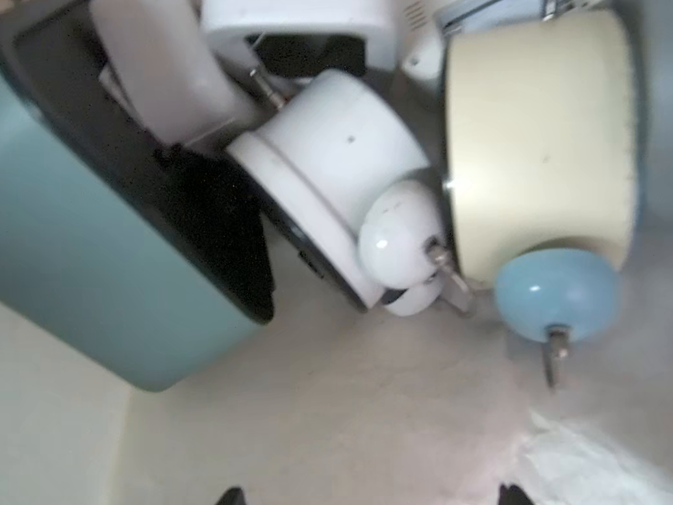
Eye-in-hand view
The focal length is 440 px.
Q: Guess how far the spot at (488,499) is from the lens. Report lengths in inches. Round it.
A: Close to 6 in.
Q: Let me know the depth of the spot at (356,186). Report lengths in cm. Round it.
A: The spot at (356,186) sits about 14 cm away.
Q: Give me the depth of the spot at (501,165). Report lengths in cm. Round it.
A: That's 12 cm.
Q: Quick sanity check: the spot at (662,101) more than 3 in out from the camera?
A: Yes
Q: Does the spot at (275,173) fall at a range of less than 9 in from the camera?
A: Yes
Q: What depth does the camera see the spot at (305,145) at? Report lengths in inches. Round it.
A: 6 in, roughly.
